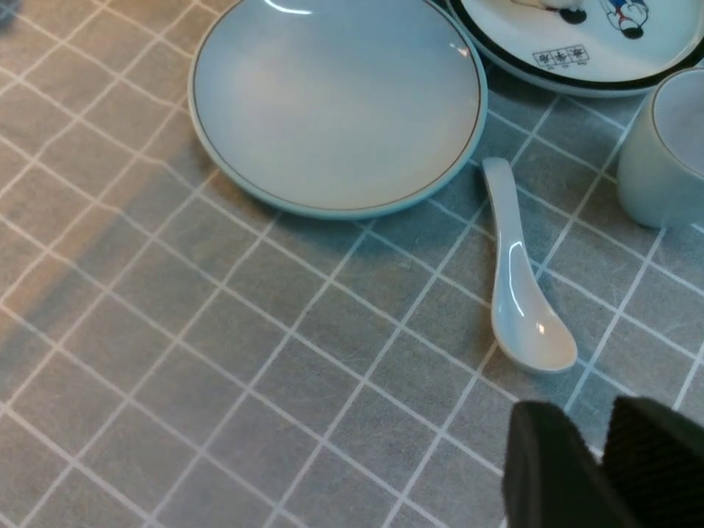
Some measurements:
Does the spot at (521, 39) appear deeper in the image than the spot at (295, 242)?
Yep.

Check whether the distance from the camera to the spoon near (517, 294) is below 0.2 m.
Nope.

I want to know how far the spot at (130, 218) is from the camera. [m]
0.390 m.

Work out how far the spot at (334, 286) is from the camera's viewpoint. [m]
0.380 m.

